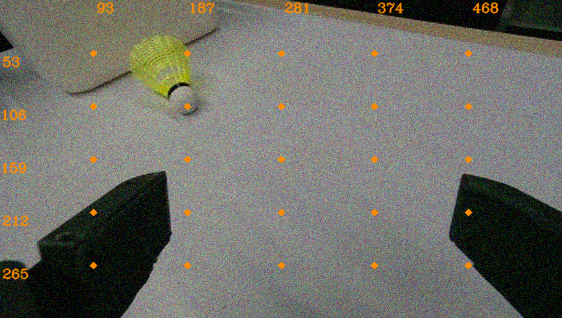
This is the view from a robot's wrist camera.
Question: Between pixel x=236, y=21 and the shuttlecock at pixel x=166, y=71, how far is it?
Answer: approx. 22.7 cm

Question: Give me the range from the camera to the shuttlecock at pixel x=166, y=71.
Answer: approx. 28.7 cm

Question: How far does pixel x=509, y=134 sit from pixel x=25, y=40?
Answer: approx. 45.0 cm

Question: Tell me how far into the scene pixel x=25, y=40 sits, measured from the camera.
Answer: approx. 29.2 cm

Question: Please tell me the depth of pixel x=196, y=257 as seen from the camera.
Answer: approx. 17.8 cm

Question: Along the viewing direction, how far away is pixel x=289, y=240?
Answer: approx. 17.7 cm

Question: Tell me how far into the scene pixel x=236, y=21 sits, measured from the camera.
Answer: approx. 46.5 cm

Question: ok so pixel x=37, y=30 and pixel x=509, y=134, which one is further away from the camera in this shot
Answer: pixel x=37, y=30

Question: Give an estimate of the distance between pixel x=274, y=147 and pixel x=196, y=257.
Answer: approx. 10.4 cm

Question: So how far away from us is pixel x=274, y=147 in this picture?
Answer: approx. 23.9 cm

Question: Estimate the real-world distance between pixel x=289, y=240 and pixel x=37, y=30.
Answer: approx. 32.8 cm

